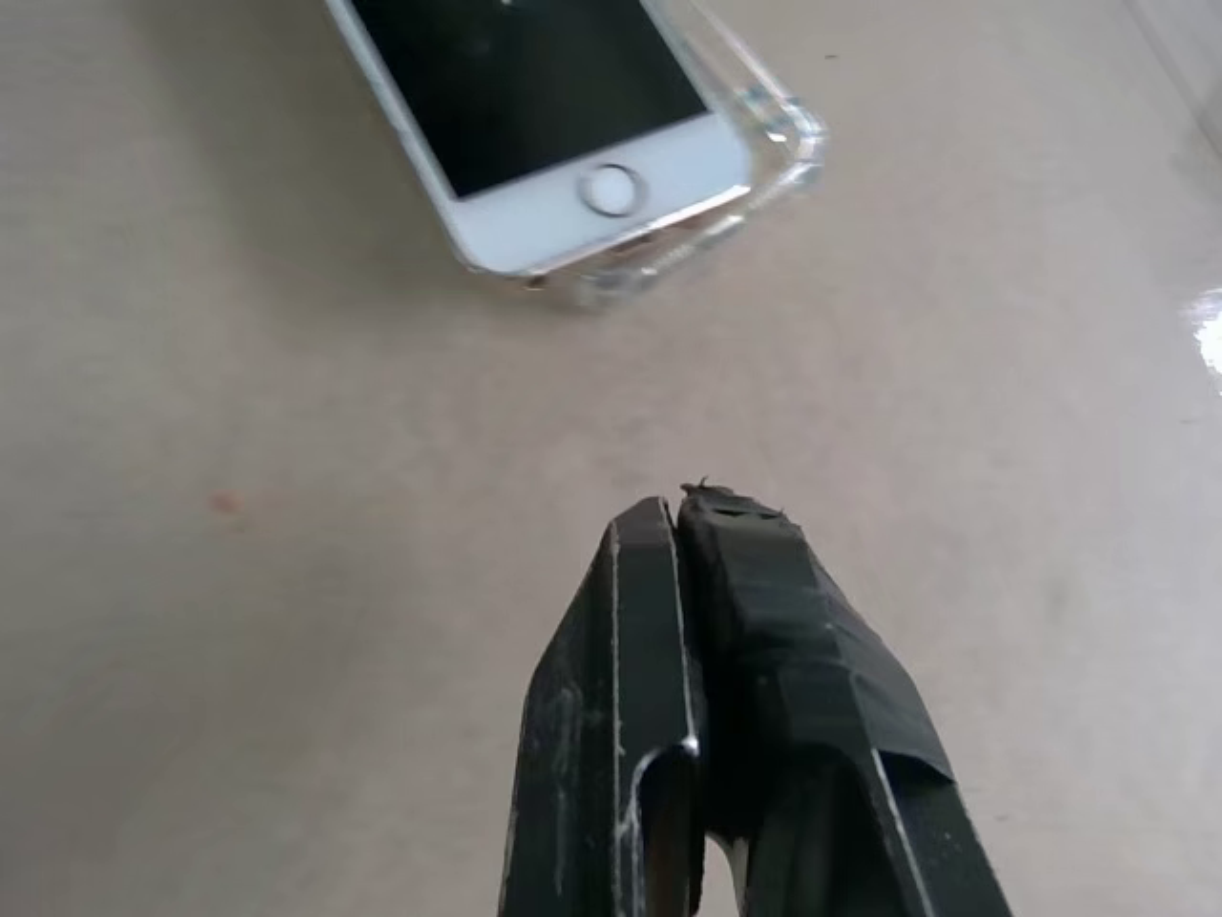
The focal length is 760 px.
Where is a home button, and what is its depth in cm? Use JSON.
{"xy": [613, 190], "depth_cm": 12.9}
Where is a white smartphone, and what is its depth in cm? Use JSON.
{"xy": [562, 134], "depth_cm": 13.1}
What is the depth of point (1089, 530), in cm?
16.3
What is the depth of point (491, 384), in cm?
13.3
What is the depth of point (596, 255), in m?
0.128
